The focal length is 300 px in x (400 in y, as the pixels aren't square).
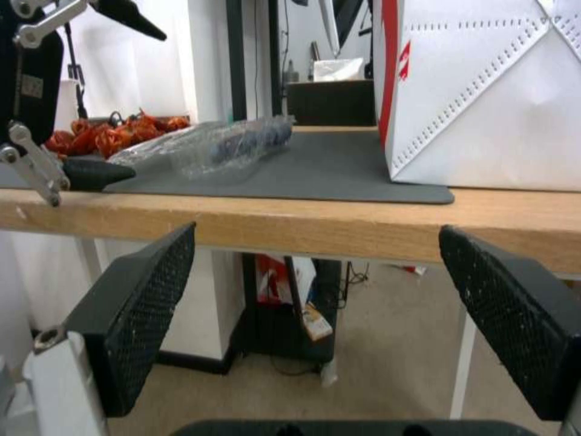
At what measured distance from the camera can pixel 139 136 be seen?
18.92 inches

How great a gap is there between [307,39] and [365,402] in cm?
230.7

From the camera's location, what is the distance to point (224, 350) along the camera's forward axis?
3.873ft

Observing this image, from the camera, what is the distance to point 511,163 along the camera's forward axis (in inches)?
9.08

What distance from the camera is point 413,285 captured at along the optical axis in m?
1.657

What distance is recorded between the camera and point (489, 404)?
989mm

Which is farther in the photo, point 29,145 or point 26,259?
point 26,259

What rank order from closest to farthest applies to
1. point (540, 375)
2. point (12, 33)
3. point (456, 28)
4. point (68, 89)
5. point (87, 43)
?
point (540, 375) < point (12, 33) < point (456, 28) < point (68, 89) < point (87, 43)

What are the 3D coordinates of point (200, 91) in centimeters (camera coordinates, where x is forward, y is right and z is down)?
(94.0, -29.4, -30.5)

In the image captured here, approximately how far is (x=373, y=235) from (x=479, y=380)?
115.8 cm

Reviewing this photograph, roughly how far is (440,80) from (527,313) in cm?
19.3

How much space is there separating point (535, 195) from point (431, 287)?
62.14 inches

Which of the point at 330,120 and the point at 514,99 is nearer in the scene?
the point at 514,99

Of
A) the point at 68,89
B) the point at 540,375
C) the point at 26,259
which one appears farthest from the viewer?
the point at 26,259

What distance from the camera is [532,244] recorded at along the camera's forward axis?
0.571ft

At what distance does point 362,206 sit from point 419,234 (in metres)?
0.044

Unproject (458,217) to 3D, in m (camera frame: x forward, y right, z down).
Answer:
(0.194, 0.110, -0.001)

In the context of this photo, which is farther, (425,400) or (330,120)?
(425,400)

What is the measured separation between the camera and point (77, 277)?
124.1 cm

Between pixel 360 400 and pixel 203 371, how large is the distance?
61.8cm

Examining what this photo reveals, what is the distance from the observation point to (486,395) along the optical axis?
3.339 feet

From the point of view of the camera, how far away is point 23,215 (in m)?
0.267

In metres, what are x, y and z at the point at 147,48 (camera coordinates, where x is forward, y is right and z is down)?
(0.860, -0.428, -0.378)
